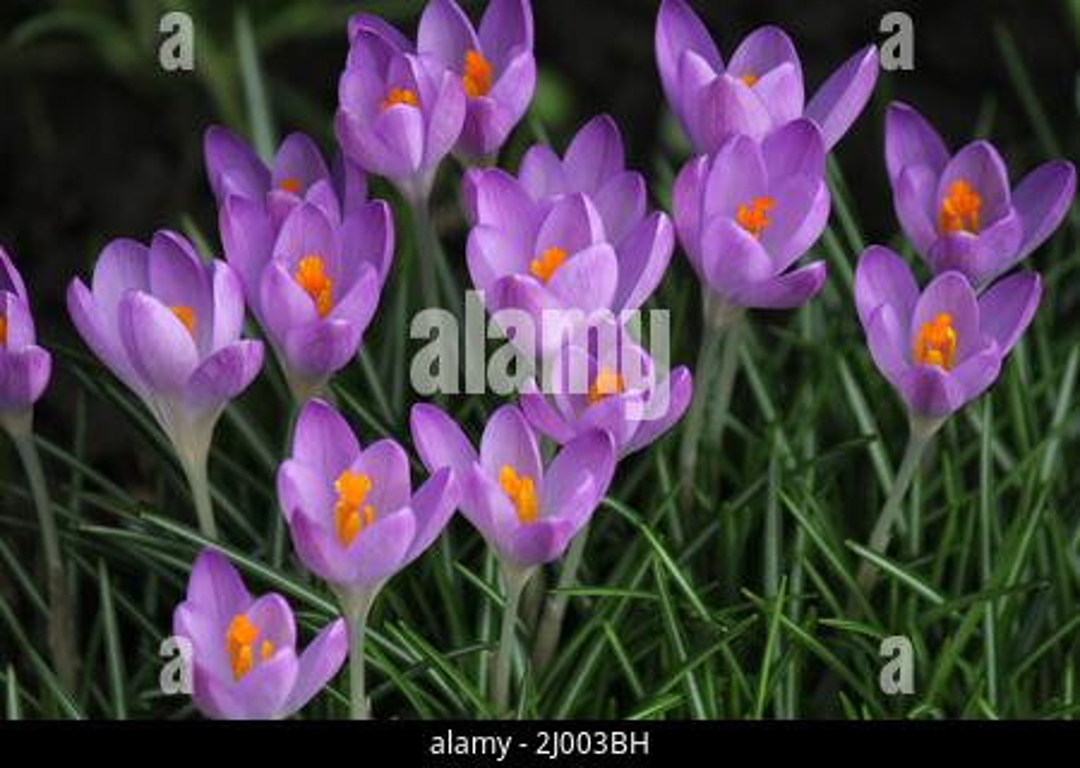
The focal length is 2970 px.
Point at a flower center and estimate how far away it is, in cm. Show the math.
Location: (351, 507)
Edges: (346, 546), (356, 474)
Size in the image = √((356 − 346)² + (546 − 474)²) = 73 px
True size ≈ 1.8 cm
Distance = focal length × true size ÷ size in the image = 2970 × 1.8 ÷ 73 = 73.2 cm
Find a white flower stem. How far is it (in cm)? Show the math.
Location: (898, 495)
Edges: (862, 589), (927, 421)
Size in the image = √((927 − 862)² + (589 − 421)²) = 180 px
True size ≈ 4.8 cm
Distance = focal length × true size ÷ size in the image = 2970 × 4.8 ÷ 180 = 79.2 cm
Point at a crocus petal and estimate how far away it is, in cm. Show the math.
Location: (843, 94)
Edges: (822, 135), (874, 49)
Size in the image = √((874 − 822)² + (135 − 49)²) = 100 px
True size ≈ 2.7 cm
Distance = focal length × true size ÷ size in the image = 2970 × 2.7 ÷ 100 = 80.2 cm
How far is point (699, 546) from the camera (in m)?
0.860
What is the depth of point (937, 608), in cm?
83.8
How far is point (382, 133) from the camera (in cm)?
79.9
